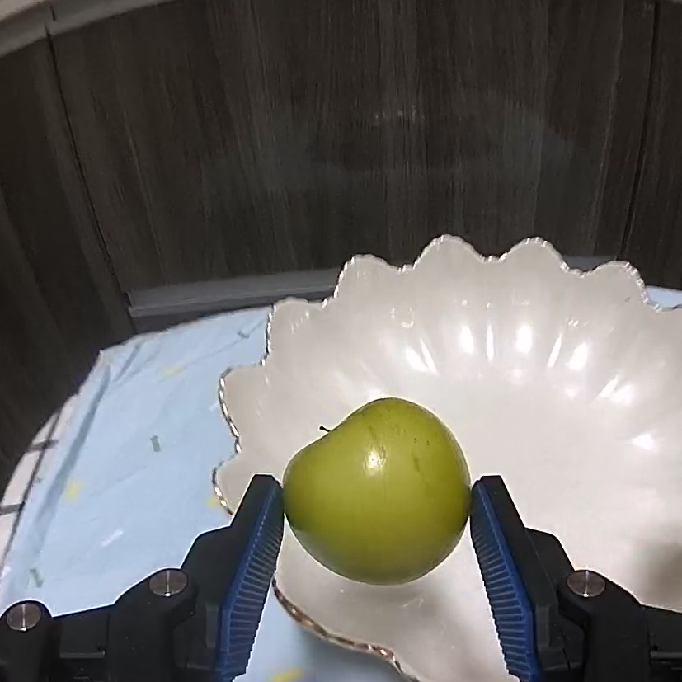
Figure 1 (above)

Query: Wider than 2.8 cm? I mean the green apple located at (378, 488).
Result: yep
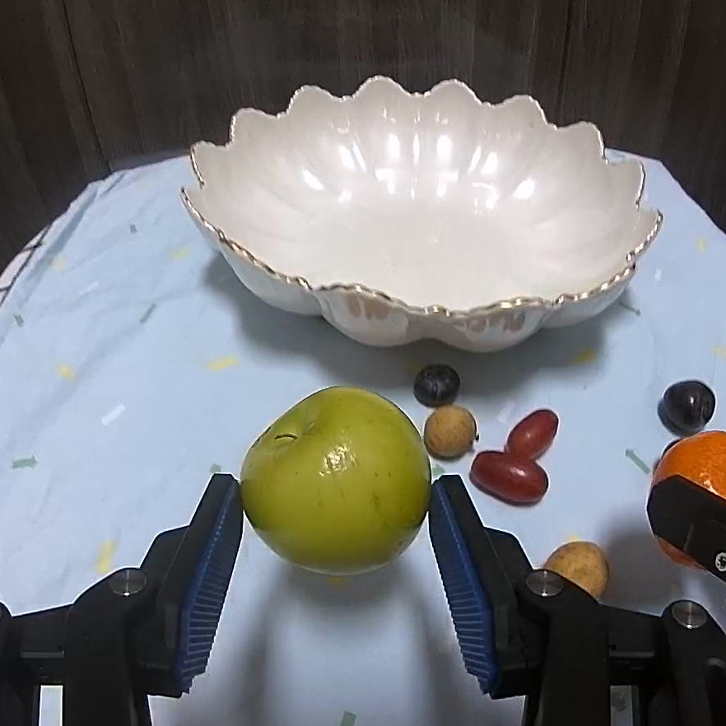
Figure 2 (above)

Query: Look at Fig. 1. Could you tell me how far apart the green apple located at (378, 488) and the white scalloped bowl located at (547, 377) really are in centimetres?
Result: In the real scene, the green apple located at (378, 488) and the white scalloped bowl located at (547, 377) are separated by 24.3 cm, point to point.
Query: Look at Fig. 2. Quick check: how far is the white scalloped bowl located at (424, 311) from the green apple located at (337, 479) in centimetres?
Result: The actual distance between the white scalloped bowl located at (424, 311) and the green apple located at (337, 479) is close to 10.9 cm.
